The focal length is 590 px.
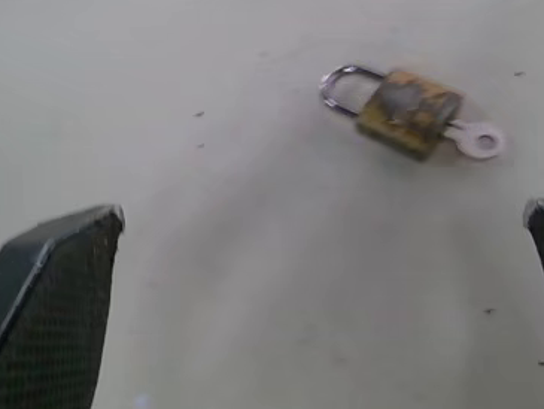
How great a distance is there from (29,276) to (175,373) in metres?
0.08

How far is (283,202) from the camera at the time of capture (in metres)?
0.16

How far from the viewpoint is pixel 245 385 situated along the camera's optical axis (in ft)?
0.45

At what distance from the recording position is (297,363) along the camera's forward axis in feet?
0.45

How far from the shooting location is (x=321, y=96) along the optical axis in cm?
17.4

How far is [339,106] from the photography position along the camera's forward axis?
0.561 ft

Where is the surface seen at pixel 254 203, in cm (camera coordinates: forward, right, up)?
(16.2, -0.5, 0.0)

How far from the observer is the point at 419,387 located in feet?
0.41

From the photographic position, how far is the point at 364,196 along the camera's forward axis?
0.16m

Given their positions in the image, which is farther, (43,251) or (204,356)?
(204,356)

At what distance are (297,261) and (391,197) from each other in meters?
0.03

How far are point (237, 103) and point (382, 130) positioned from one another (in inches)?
1.81

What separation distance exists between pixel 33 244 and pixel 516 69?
14.1 centimetres

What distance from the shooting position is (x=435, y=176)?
0.503 ft

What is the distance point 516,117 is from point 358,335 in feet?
0.24

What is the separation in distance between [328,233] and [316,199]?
0.01 metres

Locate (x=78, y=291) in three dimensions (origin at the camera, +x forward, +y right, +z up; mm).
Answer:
(80, -26, -12)

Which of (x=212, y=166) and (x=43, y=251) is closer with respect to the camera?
(x=43, y=251)

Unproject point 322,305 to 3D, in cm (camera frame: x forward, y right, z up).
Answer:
(14.5, 1.2, -2.5)

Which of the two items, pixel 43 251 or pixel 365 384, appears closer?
pixel 43 251

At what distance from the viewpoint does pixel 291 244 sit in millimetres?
155
